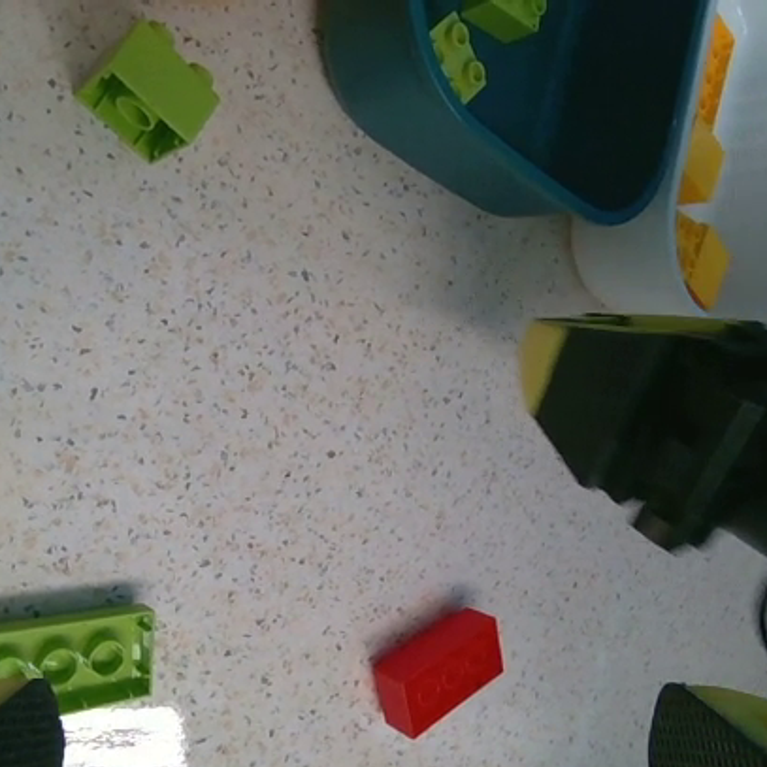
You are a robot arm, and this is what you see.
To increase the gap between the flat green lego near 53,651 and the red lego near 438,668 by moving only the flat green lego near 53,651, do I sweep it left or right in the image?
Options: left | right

left

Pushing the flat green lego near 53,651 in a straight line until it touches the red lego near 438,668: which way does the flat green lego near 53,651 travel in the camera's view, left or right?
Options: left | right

right

